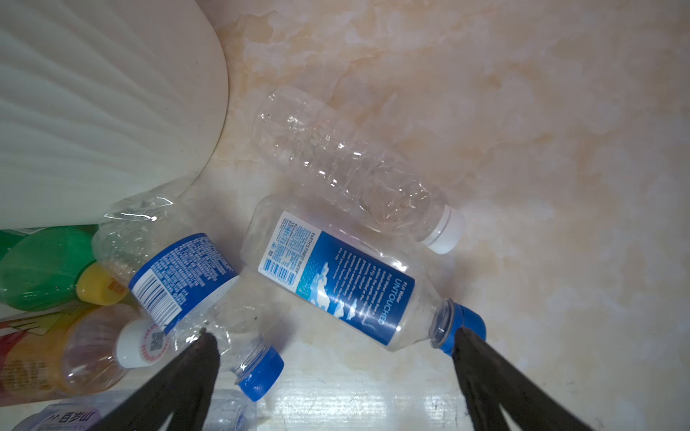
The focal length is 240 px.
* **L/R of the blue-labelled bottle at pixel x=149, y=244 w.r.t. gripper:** Left
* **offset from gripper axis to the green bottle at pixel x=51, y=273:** 20.8 cm to the left / 3.6 cm down
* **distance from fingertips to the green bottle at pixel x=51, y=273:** 22.5 cm
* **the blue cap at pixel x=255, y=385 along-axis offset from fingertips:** 3.4 cm
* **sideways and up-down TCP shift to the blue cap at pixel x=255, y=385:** 5.3 cm to the left / 9.0 cm down
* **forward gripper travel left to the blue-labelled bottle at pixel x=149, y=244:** 7.3 cm
